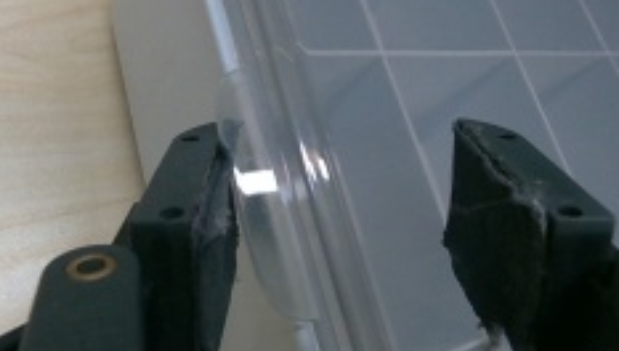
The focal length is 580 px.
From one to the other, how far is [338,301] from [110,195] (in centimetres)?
10.5

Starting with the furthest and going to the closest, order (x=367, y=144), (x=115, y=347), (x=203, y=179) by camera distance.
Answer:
1. (x=367, y=144)
2. (x=203, y=179)
3. (x=115, y=347)

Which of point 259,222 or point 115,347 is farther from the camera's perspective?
point 259,222

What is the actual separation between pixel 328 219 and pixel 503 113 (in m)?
0.12

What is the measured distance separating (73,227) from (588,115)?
6.94 inches

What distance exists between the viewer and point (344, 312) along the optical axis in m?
0.08

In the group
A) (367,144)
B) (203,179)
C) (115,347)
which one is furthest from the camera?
(367,144)

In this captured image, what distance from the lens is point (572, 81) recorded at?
21.0 centimetres

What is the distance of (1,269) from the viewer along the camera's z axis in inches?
5.81

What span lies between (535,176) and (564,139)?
130mm

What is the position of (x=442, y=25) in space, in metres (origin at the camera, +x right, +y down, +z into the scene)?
(0.044, -0.049, 0.187)

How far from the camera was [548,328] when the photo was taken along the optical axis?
0.08 meters

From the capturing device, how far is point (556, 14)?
216 millimetres

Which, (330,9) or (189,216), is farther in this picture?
(330,9)

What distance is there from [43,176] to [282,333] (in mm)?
103

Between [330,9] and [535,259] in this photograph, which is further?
[330,9]

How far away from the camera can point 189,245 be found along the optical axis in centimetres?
7.1

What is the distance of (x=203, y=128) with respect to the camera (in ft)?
0.32

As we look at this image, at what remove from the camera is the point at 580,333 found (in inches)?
3.08

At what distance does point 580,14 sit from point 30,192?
0.676ft

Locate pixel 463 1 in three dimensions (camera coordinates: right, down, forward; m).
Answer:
(0.053, -0.060, 0.194)

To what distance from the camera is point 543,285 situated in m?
0.08

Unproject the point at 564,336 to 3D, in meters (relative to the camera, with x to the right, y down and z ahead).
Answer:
(0.034, 0.021, 0.078)
